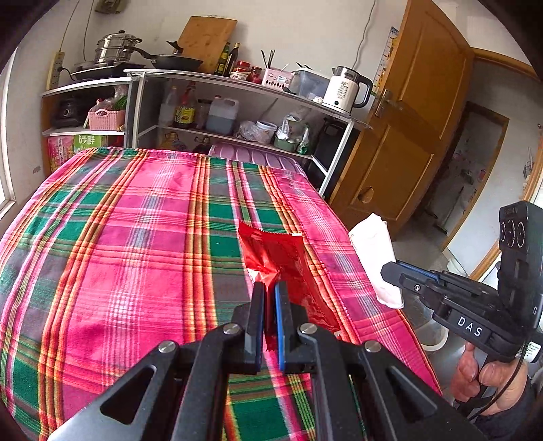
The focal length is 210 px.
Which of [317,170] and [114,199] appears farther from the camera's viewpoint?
[317,170]

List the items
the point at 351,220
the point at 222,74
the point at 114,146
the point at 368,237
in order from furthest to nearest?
the point at 351,220, the point at 222,74, the point at 114,146, the point at 368,237

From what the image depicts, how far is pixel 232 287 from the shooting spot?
0.21m

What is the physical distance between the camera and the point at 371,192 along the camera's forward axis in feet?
3.98

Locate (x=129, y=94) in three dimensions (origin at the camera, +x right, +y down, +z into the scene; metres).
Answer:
(-0.608, -0.606, 0.606)

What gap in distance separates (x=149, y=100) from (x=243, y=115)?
0.59 metres

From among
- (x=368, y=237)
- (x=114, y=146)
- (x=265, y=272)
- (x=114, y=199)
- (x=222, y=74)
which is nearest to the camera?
(x=265, y=272)

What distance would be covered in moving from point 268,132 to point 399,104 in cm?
79.8

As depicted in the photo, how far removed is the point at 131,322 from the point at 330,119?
1.46 meters

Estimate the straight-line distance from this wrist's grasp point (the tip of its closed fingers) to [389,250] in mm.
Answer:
112

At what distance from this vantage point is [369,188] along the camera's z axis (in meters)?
1.20

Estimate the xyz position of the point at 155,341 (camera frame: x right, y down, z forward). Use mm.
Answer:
(-92, 88, 136)

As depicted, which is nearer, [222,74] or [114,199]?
[114,199]

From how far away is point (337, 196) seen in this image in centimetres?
120.1

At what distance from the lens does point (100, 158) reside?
319mm

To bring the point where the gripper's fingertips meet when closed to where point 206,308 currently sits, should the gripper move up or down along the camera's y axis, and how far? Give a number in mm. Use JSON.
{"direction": "down", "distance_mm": 35}

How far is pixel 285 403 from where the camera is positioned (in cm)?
12.6

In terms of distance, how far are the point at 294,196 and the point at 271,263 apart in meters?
0.31

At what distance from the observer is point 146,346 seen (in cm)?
12.9

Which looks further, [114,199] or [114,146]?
[114,146]

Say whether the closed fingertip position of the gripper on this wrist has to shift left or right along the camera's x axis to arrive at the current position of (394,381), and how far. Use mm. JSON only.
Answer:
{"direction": "right", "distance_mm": 41}

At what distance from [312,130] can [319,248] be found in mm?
1206

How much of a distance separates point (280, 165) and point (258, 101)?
18.39 inches

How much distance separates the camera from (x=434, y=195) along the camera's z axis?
2.33m

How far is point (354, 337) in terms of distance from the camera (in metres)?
0.19

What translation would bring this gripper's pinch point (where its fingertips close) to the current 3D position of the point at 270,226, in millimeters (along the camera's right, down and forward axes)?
(4, -45, 180)

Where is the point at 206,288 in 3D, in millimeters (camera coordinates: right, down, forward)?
(-61, 54, 196)
